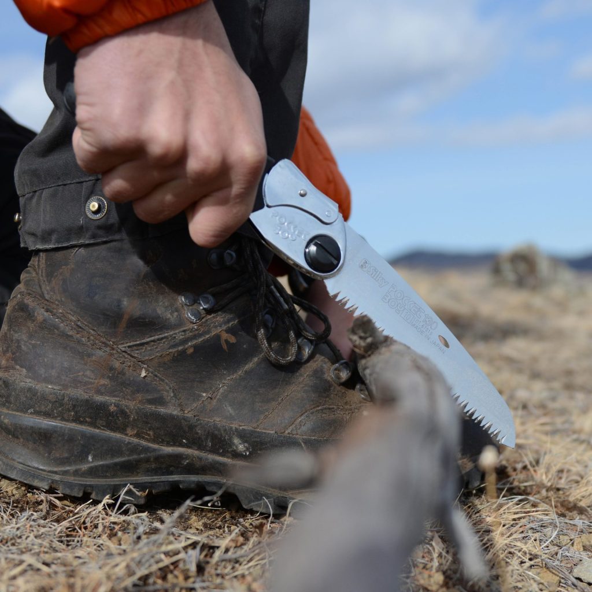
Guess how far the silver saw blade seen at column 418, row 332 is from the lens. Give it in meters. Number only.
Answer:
0.523
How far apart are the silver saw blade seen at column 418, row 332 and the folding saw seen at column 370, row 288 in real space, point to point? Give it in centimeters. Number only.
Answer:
3.5
